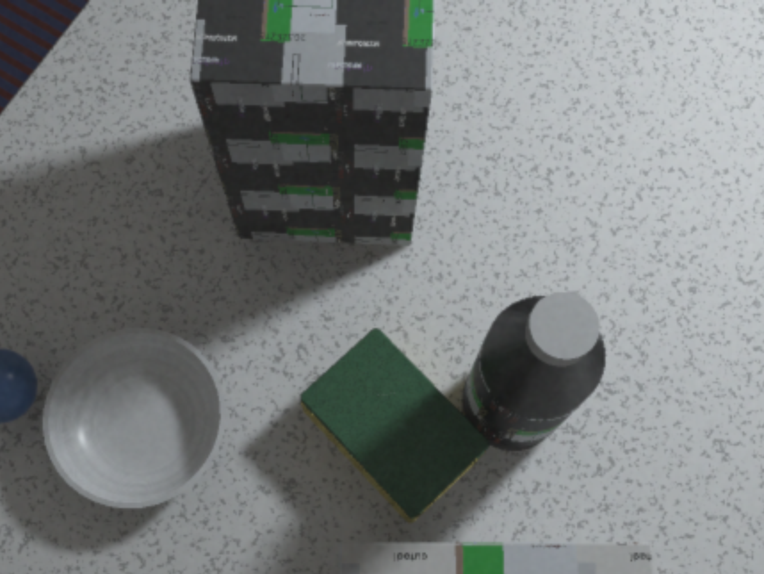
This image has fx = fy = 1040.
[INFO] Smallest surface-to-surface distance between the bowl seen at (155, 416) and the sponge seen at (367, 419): 4.2 centimeters
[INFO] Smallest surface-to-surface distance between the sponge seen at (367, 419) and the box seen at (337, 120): 6.2 centimeters
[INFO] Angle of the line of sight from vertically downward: 18 degrees
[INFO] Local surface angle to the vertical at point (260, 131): 0 degrees
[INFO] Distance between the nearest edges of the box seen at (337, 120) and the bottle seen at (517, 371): 8.2 centimeters
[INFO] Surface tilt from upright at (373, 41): 90 degrees
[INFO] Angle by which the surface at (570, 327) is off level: 0 degrees
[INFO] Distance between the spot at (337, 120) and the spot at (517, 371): 14.1 centimeters
